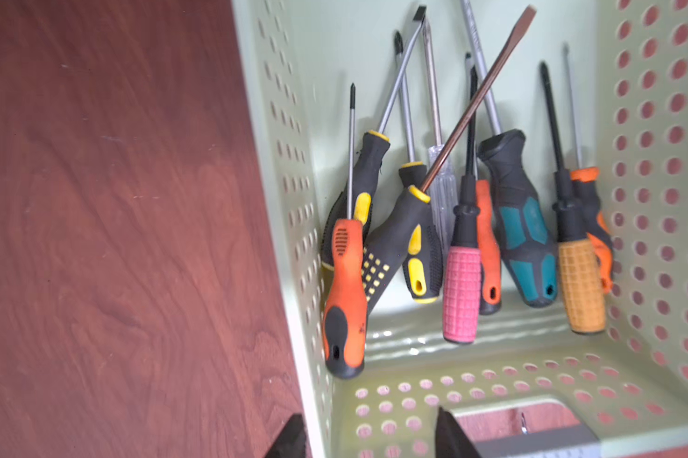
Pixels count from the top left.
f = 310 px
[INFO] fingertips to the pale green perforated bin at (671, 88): 21.1 centimetres
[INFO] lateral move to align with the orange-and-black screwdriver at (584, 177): Right by 13.6 centimetres
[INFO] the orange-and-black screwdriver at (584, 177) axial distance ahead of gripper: 13.8 centimetres
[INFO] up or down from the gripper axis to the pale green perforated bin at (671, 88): Up
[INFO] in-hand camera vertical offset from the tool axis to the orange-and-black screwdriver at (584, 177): Up by 3.0 centimetres
